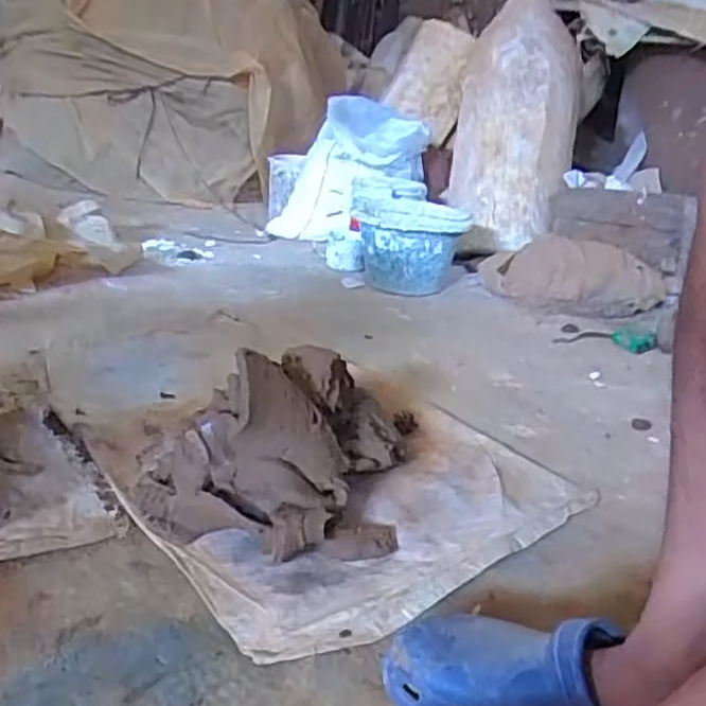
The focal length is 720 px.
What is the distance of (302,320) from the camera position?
125.9 centimetres

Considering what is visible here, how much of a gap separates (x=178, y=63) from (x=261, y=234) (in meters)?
0.70

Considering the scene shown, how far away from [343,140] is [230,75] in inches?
25.63

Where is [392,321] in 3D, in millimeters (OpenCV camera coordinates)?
(73, -57, 1323)

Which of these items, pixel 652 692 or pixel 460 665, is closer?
pixel 652 692

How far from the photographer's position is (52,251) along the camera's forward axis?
123.3 centimetres

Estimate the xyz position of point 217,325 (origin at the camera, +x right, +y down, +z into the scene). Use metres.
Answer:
(-0.222, -0.044, 1.187)

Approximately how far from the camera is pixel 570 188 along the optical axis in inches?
64.01

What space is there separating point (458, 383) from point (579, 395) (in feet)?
0.62

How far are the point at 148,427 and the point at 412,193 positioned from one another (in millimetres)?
985

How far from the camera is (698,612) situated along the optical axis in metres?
0.44

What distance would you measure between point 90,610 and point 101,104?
1.92m

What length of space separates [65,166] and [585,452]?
1.89 m

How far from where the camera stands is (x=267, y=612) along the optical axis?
2.001ft

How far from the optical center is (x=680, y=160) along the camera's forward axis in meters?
1.67

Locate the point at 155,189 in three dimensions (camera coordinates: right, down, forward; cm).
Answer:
(-59.7, -49.5, 218.0)

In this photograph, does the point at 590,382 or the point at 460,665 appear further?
the point at 590,382

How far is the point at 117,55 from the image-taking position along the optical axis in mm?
2169

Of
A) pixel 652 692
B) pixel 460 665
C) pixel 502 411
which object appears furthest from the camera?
pixel 502 411

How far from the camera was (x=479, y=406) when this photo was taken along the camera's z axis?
1.03 metres

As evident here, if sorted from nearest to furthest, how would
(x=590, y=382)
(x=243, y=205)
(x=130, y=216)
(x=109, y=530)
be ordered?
(x=109, y=530) < (x=590, y=382) < (x=130, y=216) < (x=243, y=205)

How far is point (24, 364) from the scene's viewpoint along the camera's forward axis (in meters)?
1.00

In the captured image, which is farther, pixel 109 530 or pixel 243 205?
pixel 243 205
